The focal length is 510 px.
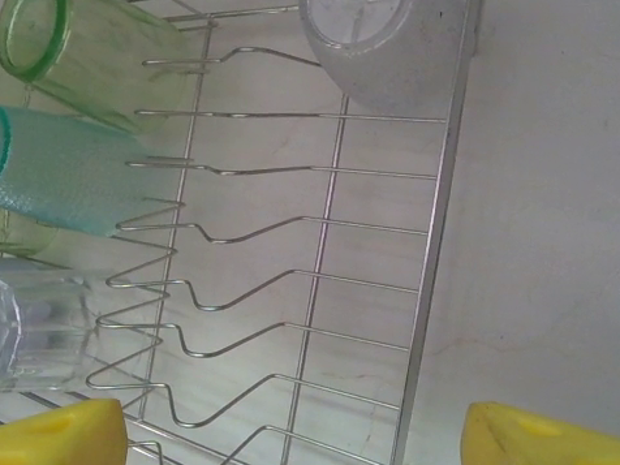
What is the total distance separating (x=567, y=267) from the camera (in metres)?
0.257

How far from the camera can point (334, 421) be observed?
30.0 centimetres

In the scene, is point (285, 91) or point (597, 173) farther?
point (285, 91)

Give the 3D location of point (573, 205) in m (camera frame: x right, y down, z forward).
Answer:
(0.131, -0.013, 0.259)

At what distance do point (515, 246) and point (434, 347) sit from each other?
68 mm

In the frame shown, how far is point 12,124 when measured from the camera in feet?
0.904

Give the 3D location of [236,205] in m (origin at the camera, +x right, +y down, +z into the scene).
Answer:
(-0.050, -0.018, 0.347)

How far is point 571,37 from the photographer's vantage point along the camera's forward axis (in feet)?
0.881

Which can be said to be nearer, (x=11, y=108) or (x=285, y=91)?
(x=11, y=108)

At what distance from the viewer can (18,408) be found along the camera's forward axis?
427 mm

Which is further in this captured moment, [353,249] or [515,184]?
[353,249]

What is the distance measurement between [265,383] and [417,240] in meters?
0.132

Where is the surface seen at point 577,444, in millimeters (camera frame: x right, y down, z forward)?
(38, 30, 74)

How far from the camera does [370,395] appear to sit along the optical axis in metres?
0.292

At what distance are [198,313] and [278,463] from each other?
0.365 ft

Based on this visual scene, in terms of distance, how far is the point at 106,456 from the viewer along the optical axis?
0.083 meters

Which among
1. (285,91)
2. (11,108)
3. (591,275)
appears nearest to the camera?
(591,275)

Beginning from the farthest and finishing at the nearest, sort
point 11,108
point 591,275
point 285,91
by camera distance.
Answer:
point 285,91 > point 11,108 > point 591,275

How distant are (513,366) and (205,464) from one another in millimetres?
209

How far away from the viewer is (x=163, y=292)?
1.198ft

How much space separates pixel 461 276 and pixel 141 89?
22.6cm

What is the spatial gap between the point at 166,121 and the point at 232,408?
0.210 metres

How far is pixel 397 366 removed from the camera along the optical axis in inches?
11.30
